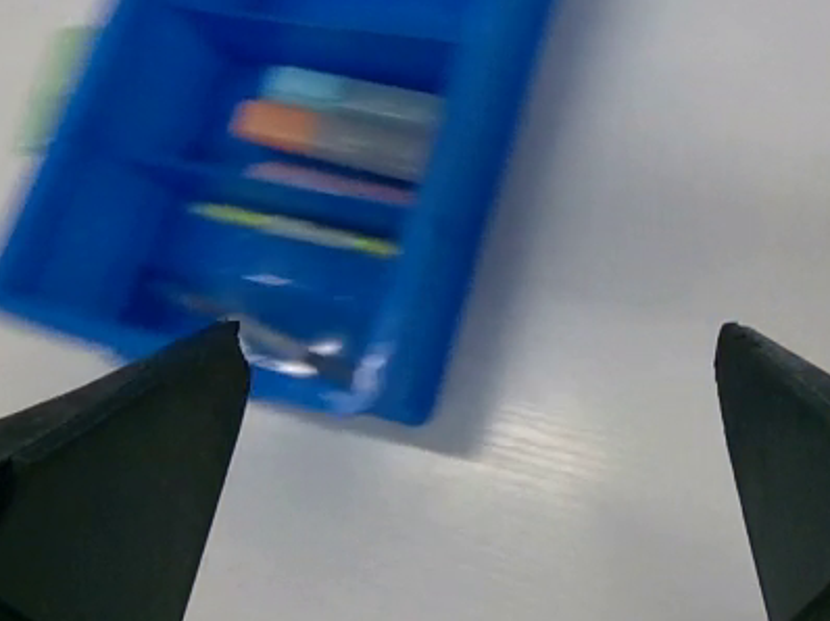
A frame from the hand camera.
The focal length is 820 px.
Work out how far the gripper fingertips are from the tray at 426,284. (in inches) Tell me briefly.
approx 7.6 inches
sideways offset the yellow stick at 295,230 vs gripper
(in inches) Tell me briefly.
Approximately 4.0 inches to the left.
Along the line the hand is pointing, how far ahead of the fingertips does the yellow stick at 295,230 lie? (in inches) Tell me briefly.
Approx. 7.2 inches.
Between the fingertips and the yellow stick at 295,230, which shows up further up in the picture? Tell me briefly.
In the picture, the yellow stick at 295,230 appears further up.
